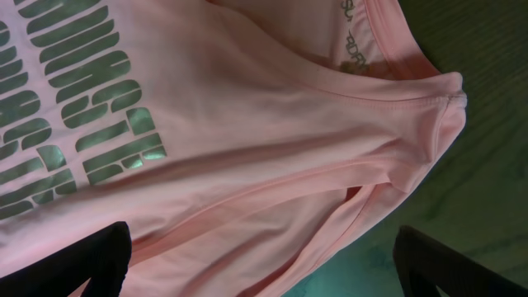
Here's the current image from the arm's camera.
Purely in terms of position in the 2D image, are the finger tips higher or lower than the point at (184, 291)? higher
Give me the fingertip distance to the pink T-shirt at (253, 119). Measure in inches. 4.6
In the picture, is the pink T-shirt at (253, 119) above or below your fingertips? above
